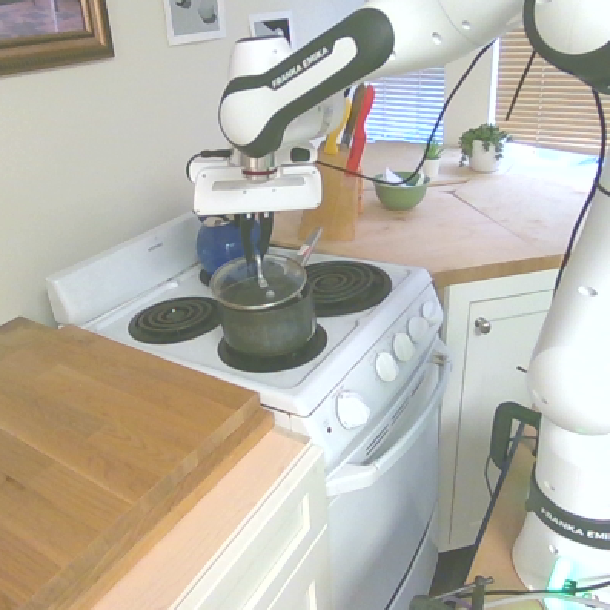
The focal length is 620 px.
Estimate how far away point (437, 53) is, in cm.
63.3
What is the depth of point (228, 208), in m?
0.933
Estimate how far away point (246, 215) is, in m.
0.952
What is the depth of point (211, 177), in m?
0.906
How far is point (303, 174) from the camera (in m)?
0.929
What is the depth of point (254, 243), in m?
0.976
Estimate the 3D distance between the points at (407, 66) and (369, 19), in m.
0.066
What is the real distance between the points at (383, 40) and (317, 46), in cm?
7.5
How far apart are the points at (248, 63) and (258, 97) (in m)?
0.130
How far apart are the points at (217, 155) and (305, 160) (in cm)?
12.9
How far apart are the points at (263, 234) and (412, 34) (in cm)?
42.4
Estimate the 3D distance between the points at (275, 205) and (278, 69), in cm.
27.9
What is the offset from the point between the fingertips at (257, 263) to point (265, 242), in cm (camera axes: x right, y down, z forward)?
1.3, -3.4, -2.8
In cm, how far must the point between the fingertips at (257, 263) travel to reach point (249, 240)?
5.1
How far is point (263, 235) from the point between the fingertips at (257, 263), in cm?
5.6
